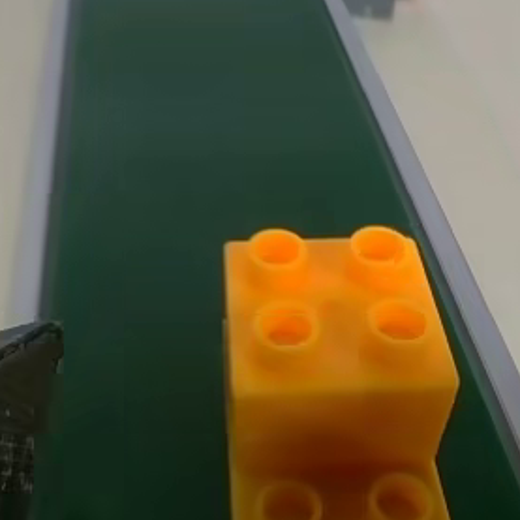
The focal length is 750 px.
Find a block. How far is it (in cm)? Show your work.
Position in the image: (348, 455)
Endpoints: (231, 478), (435, 470)
Apparent span = √((435 - 231)² + (478 - 470)²) = 204 px
Actual span ≈ 2.6 cm
Depth = focal length × actual span / apparent span = 750 × 2.6 / 204 = 9.6 cm
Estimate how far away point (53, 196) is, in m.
0.161
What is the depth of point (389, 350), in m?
0.088
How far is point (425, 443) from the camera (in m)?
0.094
